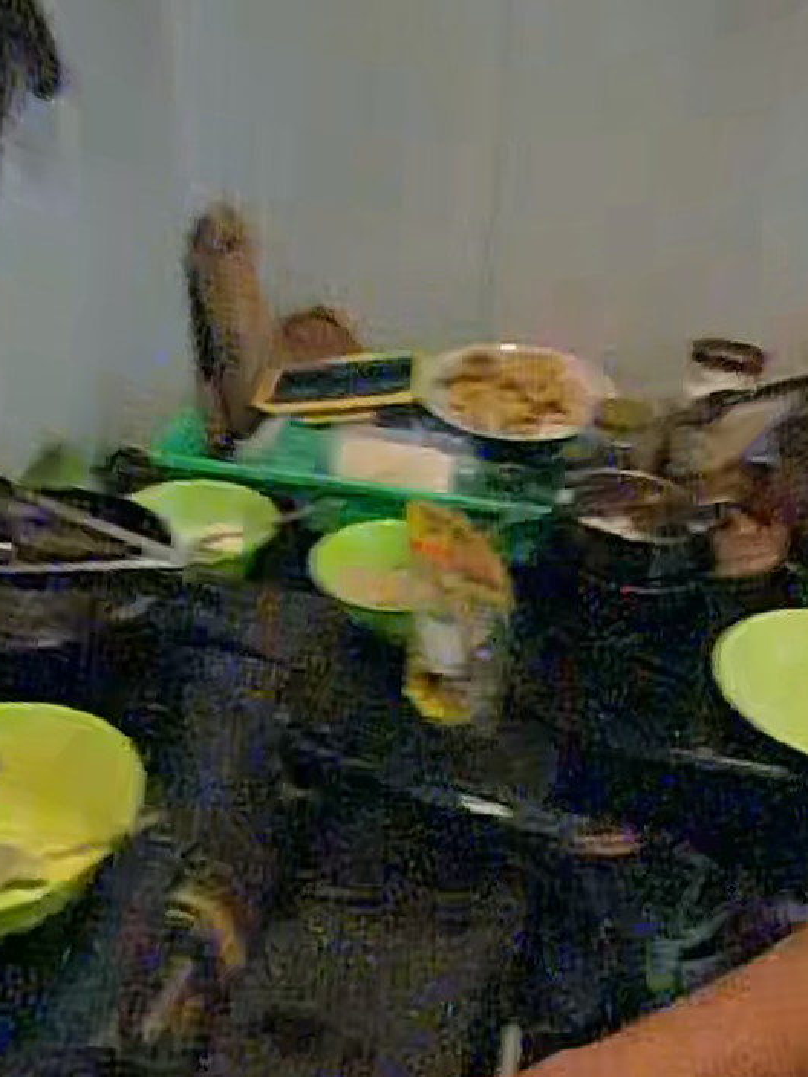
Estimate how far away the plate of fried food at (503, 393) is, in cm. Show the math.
Endpoints: (418, 372), (612, 395)
Real size ≈ 22.1 cm
Size in the image = √((612 - 418)² + (395 - 372)²) = 195 px
Focal length ≈ 1130 px
Depth = focal length · real size / size in the image = 1130 · 22.1 / 195 = 128.1 cm
